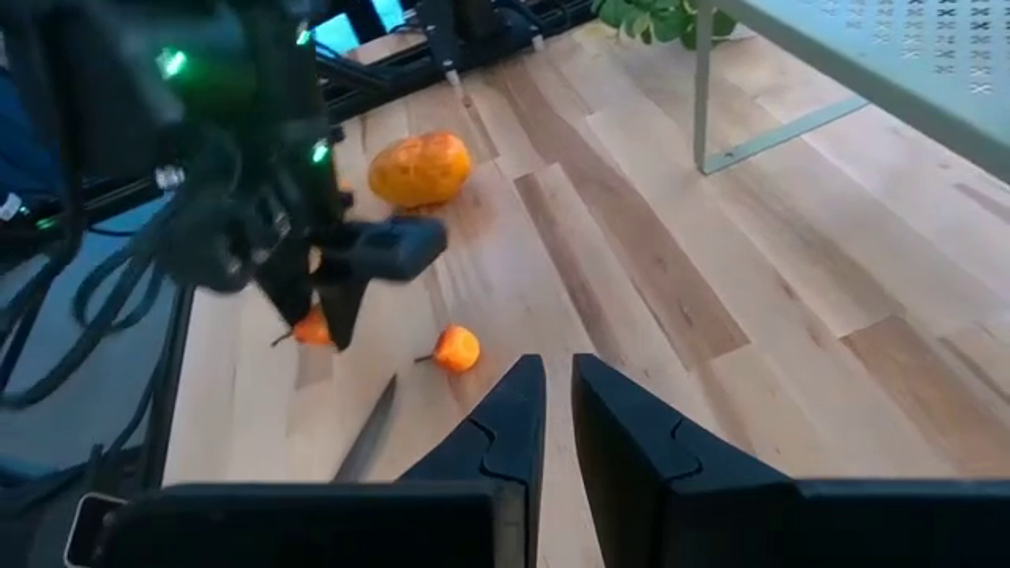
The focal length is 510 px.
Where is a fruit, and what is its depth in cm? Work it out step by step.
Location: (418, 171)
Edges: (370, 181), (469, 161)
Span in the image = sqrt((469 - 370)**2 + (181 - 161)**2) = 101 px
Physical span ~ 9.0 cm
Depth = focal length * physical span / span in the image = 510 * 9.0 / 101 = 45.4 cm
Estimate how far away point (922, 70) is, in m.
0.201
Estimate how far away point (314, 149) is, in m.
0.284
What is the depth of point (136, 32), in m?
0.185
